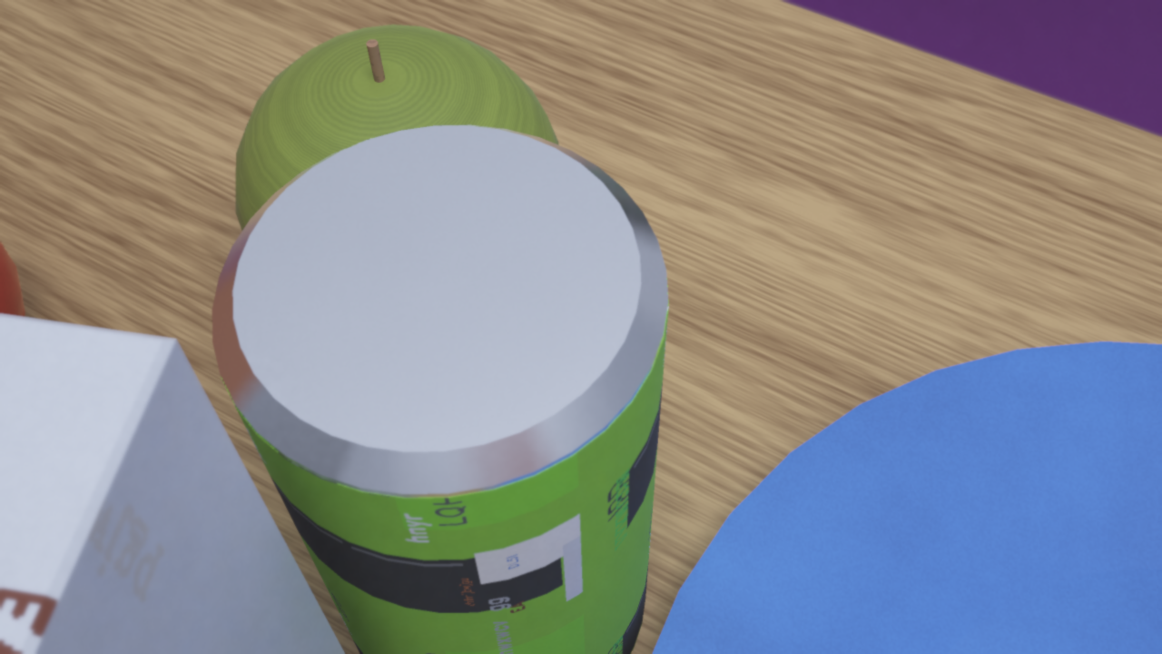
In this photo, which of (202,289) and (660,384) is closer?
(660,384)

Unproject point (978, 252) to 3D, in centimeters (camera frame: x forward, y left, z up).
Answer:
(32.2, -10.9, 2.1)

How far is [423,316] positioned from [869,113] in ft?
0.74

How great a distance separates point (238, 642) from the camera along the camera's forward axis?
0.458 ft

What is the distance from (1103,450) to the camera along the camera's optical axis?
0.27 m

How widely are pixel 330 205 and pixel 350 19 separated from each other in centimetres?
22.4

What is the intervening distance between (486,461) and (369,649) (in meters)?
0.09

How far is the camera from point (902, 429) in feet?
0.89

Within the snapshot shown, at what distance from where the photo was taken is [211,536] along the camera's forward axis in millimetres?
127

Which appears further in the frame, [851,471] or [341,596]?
[851,471]

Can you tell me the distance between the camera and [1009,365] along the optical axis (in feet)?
0.91

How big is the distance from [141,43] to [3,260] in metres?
0.12

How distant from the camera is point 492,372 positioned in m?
0.16

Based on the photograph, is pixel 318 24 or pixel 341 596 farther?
pixel 318 24

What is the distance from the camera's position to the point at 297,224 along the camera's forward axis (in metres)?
0.17

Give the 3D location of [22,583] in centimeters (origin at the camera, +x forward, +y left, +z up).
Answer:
(9.8, 4.7, -2.1)

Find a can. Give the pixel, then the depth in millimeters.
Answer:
(457, 388), 156 millimeters

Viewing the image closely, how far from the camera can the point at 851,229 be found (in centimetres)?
32.7
